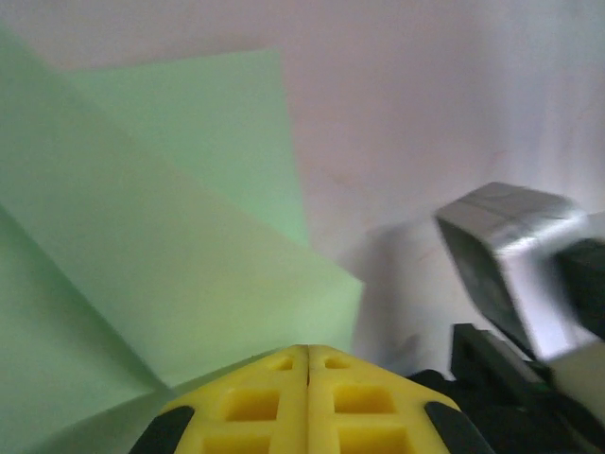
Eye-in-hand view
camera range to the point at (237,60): 8.9 centimeters.
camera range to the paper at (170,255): 8.4 centimeters.
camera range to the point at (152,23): 7.5 centimeters.
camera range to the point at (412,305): 16.3 centimeters.
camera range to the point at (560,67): 24.4 centimeters.
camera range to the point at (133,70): 7.4 centimeters.
